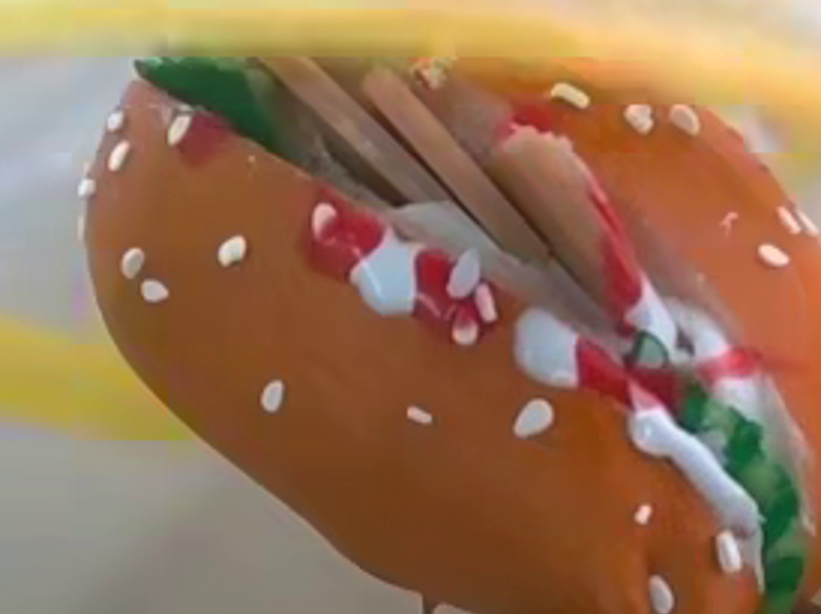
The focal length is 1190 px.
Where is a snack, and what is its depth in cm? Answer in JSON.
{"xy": [501, 315], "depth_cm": 7.5}
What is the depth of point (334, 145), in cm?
8.6
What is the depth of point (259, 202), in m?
0.082
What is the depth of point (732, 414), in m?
0.075
